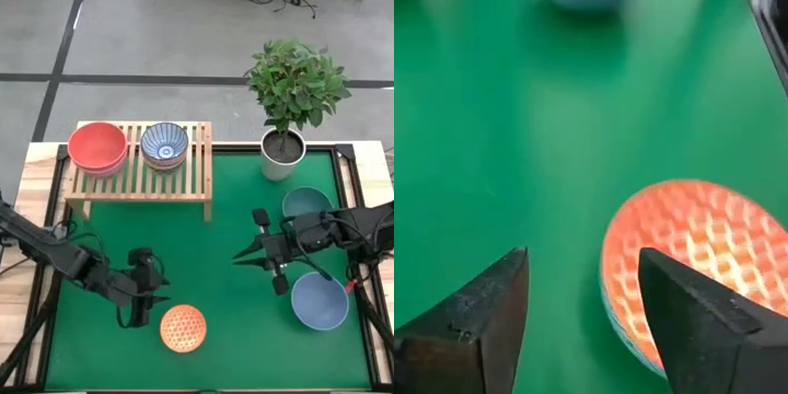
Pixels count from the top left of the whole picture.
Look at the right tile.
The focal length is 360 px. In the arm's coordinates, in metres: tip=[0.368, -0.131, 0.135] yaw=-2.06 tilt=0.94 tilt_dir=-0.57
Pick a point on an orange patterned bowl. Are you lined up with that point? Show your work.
Orange patterned bowl: pixel (708, 263)
Spot straight below the gripper: (547, 350)
Gap right in the picture ≈ 0.105 m
Gap up in the picture ≈ 0.051 m
Picture right, in the arm's axes = (cos(yaw), sin(yaw)) = (cos(-2.06), sin(-2.06)) = (-0.470, -0.883)
Picture up, in the arm's axes = (-sin(yaw), cos(yaw)) = (0.883, -0.470)
Move = gap right × picture right + gap up × picture up = 0.105 × (-0.470, -0.883) + 0.051 × (0.883, -0.470) = (-0.004, -0.117) m
New position = tip + move = (0.368, -0.131) + (-0.004, -0.117) = (0.364, -0.248) m
Distance to move = √((-0.004)² + (-0.117)²) = 0.117 m
Lined up (within 0.02 m)? 0.117 ≥ 0.02, so no
